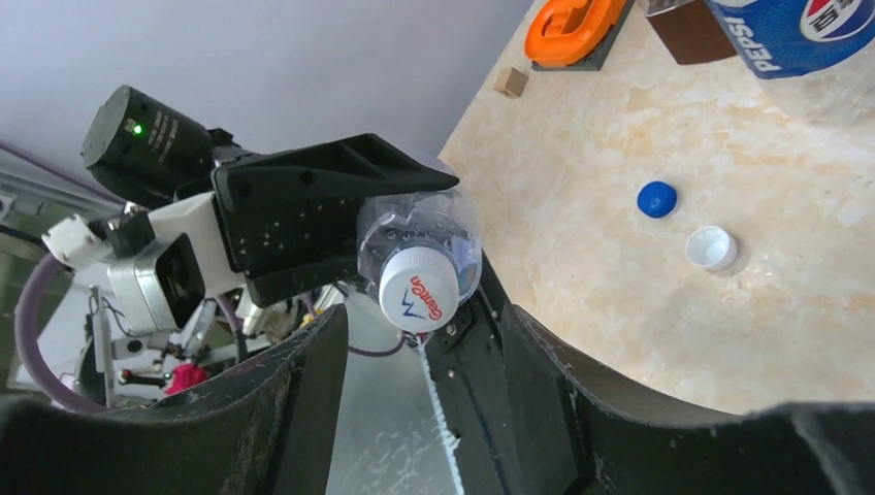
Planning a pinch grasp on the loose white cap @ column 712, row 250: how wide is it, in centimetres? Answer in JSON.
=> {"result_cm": 3.3}
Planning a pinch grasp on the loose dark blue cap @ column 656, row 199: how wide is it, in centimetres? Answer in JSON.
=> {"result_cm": 3.0}
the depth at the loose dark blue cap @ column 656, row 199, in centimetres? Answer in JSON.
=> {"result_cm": 37.0}
